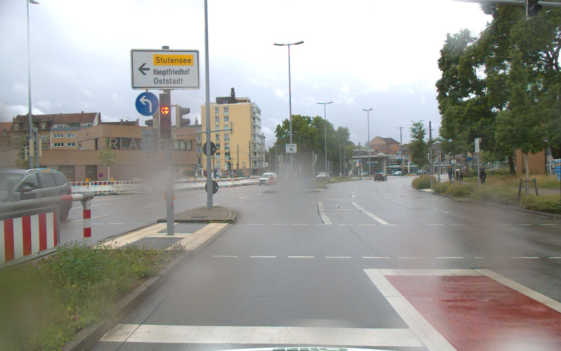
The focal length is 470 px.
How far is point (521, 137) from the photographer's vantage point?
20.4 meters

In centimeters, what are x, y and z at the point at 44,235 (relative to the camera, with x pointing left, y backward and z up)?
(348, -681, -86)

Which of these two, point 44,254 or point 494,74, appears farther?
point 494,74

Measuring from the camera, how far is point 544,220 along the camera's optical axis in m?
15.5

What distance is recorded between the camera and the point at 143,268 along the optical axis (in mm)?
6818

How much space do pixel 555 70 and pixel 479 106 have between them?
10939 millimetres

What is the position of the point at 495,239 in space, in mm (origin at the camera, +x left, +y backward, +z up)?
(-4940, -11084, -1490)

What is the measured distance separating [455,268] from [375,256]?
5.41 ft

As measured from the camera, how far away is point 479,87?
4783 cm

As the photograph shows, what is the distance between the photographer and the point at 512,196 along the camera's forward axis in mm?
22277

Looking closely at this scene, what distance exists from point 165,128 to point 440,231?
53371 millimetres

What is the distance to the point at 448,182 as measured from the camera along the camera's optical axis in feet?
114

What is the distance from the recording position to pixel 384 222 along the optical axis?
15419 millimetres

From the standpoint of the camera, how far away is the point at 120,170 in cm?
5805

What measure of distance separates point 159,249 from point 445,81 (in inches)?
1849

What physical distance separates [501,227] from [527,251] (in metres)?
4.29

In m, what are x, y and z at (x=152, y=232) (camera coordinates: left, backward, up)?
(3.49, -12.40, -1.50)

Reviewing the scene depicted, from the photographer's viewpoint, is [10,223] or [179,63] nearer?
[10,223]

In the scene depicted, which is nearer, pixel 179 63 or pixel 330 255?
pixel 330 255

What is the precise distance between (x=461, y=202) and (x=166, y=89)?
1808 cm

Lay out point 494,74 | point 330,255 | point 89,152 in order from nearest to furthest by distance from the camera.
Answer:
point 330,255 < point 494,74 < point 89,152

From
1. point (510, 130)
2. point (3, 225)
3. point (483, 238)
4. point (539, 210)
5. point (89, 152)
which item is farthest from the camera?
point (89, 152)

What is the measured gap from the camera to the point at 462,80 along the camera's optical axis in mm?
48687
